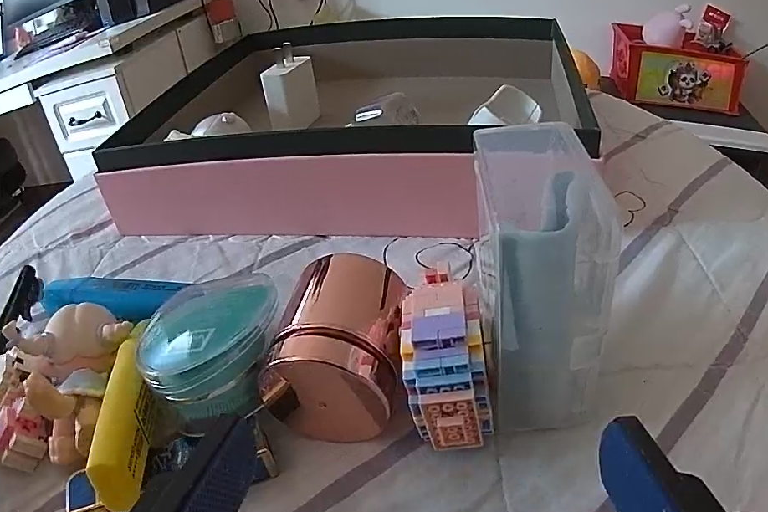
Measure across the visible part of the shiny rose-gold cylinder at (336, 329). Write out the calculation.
Physical size: about 6.6 cm
Endpoints: (328, 441), (343, 254)
Apparent size = sqrt((343 - 328)^2 + (441 - 254)^2) = 188 px
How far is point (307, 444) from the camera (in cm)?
17.2
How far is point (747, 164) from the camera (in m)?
1.032
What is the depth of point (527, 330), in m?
0.135
